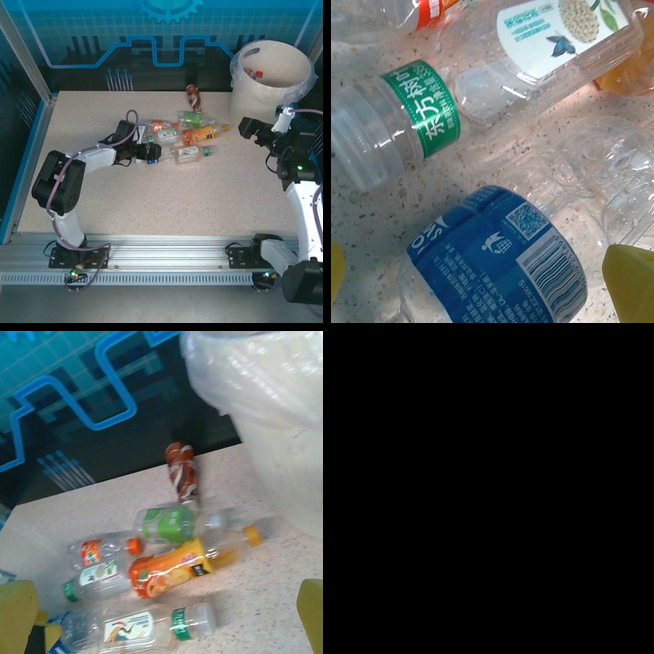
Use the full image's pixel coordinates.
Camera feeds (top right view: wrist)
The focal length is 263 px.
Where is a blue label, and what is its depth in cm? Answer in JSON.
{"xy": [503, 262], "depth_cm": 8.2}
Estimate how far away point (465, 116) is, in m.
0.106
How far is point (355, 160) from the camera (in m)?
0.090
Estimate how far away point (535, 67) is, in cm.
10.5
